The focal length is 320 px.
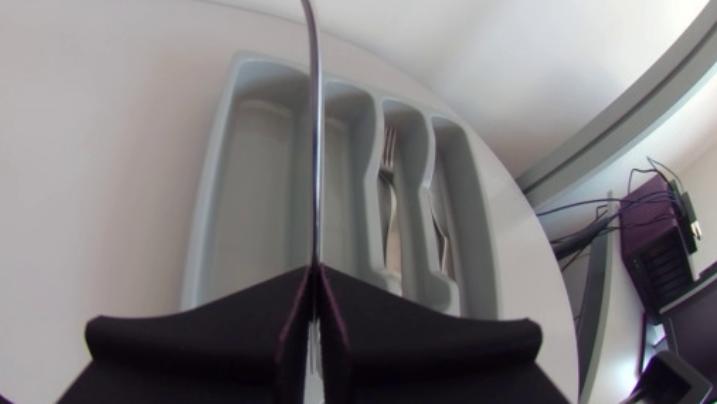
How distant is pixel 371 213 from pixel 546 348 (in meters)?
0.330

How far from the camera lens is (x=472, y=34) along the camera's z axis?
485mm

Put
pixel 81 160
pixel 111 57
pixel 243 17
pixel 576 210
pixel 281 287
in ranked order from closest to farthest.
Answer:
pixel 281 287
pixel 81 160
pixel 111 57
pixel 243 17
pixel 576 210

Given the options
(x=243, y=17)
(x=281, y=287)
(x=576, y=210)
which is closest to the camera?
(x=281, y=287)

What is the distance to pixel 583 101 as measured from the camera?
622mm

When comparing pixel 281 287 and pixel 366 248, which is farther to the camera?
pixel 366 248

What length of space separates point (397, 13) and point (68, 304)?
0.554 m

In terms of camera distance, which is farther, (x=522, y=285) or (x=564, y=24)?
(x=564, y=24)

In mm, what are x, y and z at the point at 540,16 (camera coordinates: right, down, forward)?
(338, -320, 438)

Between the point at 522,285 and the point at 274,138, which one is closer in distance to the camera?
the point at 274,138

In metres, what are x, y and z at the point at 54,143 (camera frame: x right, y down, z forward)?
(-0.279, -0.051, 0.195)

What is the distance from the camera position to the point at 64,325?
0.491 ft

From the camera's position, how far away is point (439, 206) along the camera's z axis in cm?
36.8

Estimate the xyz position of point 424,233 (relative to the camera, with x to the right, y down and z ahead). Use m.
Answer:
(0.066, 0.031, 0.316)

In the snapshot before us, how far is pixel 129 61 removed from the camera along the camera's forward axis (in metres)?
0.270

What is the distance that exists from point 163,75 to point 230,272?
0.750ft

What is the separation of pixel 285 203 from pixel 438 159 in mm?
208

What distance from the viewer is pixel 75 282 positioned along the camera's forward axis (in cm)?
16.8

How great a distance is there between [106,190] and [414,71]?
1.724 feet

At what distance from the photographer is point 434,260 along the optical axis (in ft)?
0.982

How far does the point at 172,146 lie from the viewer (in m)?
0.257

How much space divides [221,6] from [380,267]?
41.8 cm

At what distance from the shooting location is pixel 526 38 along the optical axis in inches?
19.11
